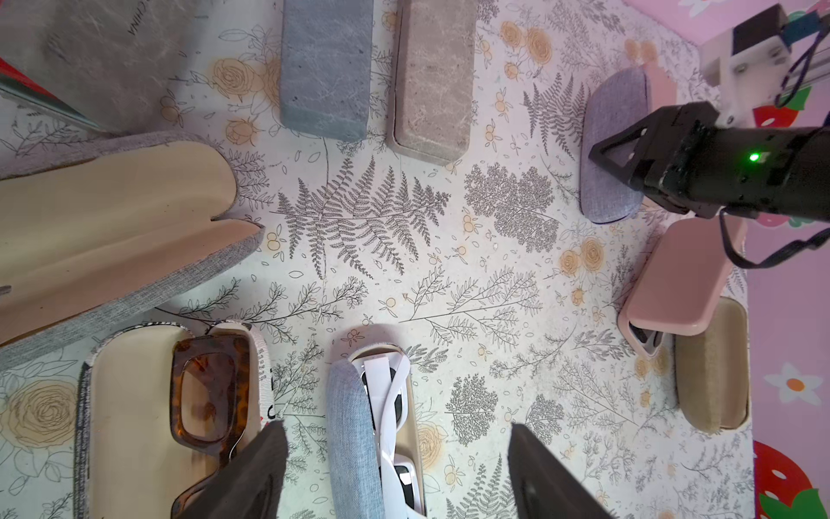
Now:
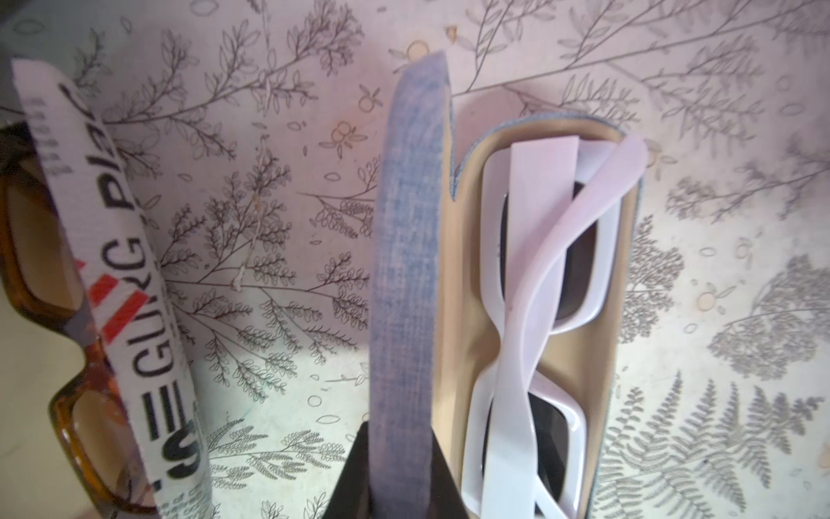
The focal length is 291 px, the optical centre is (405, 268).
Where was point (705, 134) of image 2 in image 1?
[502, 341]
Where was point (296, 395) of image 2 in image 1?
[303, 484]
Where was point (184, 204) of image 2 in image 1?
hidden
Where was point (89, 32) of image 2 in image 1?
[232, 279]
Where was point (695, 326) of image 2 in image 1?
[505, 428]
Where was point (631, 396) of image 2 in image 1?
[481, 468]
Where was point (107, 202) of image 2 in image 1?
[272, 387]
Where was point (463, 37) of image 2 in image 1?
[410, 296]
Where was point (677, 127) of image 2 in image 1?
[492, 338]
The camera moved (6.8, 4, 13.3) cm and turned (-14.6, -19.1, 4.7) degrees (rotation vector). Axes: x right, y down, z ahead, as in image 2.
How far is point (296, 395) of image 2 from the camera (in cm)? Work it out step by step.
Match in image 1: (303, 484)
Lens distortion: small, but non-square pixels can throw off triangulation
Depth by eye ≈ 14.0 cm
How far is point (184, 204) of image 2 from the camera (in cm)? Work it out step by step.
Match in image 1: hidden, so can't triangulate
Depth by eye ≈ 12.3 cm
